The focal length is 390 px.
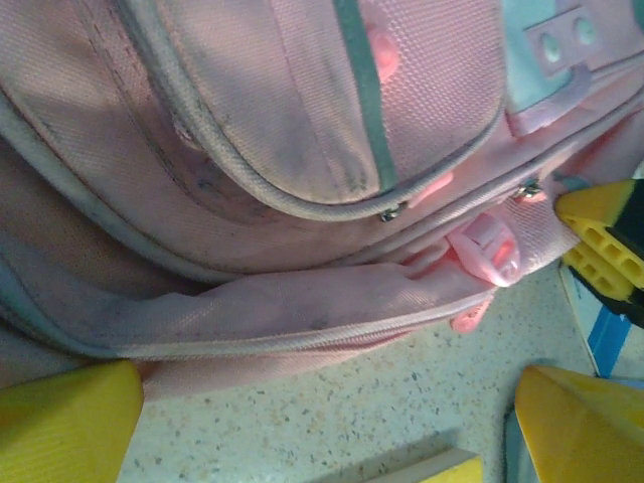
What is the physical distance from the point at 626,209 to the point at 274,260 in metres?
0.192

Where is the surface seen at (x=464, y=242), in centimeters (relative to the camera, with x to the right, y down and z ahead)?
(6.1, 0.0, 16.8)

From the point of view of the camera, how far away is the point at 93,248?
0.384 ft

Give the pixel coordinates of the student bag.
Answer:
(252, 121)

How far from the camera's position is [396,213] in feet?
0.450

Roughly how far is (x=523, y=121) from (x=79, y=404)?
0.626 feet

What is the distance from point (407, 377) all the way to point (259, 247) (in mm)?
116

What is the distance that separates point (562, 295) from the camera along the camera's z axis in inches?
11.91

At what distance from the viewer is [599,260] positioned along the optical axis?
22.9 cm

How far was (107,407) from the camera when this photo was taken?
0.081 m

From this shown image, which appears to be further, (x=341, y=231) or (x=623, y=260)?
(x=623, y=260)

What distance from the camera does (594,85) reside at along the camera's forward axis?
200 millimetres

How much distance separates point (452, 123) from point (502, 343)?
0.173m

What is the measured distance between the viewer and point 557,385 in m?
0.077

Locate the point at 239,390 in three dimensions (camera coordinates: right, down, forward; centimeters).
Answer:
(-3.1, 5.7, 14.8)

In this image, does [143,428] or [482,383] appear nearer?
[143,428]

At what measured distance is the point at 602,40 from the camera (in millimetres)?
206

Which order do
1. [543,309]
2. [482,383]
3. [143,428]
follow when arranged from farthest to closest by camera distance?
1. [543,309]
2. [482,383]
3. [143,428]
